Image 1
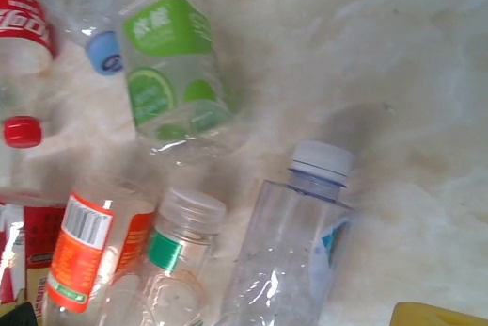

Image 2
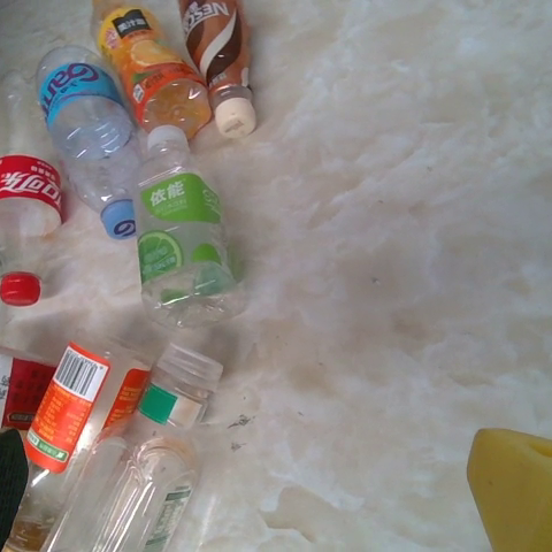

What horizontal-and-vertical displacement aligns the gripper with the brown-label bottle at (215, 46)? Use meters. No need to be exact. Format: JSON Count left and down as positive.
{"left_m": 0.02, "down_m": -0.08}
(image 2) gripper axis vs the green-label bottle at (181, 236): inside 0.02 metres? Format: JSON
{"answer": false}
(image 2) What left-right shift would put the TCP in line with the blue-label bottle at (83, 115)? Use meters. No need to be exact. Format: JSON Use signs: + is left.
{"left_m": 0.13}
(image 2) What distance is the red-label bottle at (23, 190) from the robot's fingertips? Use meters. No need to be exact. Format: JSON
{"answer_m": 0.36}
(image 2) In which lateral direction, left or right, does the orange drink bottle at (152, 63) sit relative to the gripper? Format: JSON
{"answer": "left"}
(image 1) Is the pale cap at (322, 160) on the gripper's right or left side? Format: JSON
{"answer": "right"}
